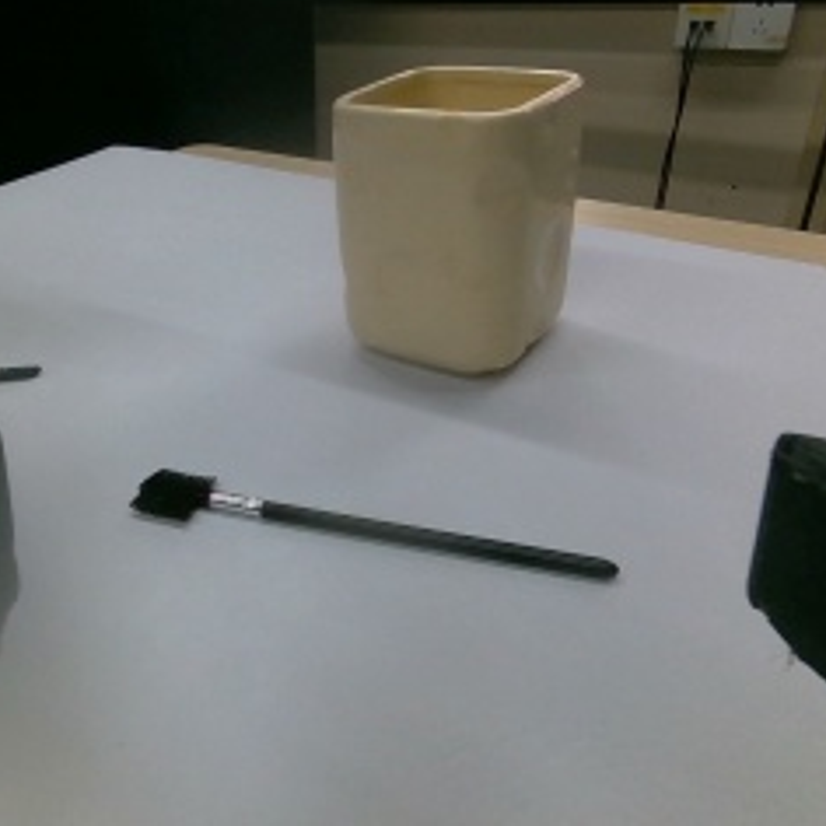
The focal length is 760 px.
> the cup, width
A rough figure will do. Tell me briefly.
4 inches, roughly.
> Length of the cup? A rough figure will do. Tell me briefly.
Probably 5 inches.
